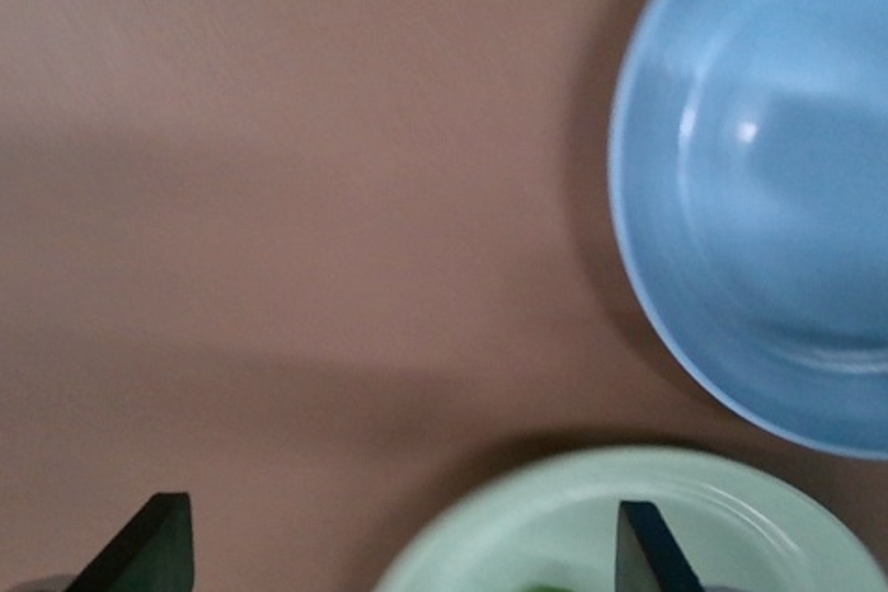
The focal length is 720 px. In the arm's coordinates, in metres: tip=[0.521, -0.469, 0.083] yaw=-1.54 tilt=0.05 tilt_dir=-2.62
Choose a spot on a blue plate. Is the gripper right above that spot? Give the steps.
Blue plate: at (827, 123)
Spot straight below the gripper: (415, 408)
Error right in the image ≈ 0.137 m
Error up in the image ≈ 0.095 m
Image right, in the arm's axes = (cos(yaw), sin(yaw)) = (cos(-1.54), sin(-1.54)) = (0.031, -1.000)
Image up, in the arm's axes = (-sin(yaw), cos(yaw)) = (1.000, 0.031)
Move = error right · image right + error up · image up = 0.137 · (0.031, -1.000) + 0.095 · (1.000, 0.031) = (0.099, -0.134) m
Target = tip + move = (0.521, -0.469) + (0.099, -0.134) = (0.620, -0.603) m
Distance to move = √(0.099² + (-0.134)²) = 0.167 m
Lined up (within 0.02 m)? 0.167 ≥ 0.02, so no
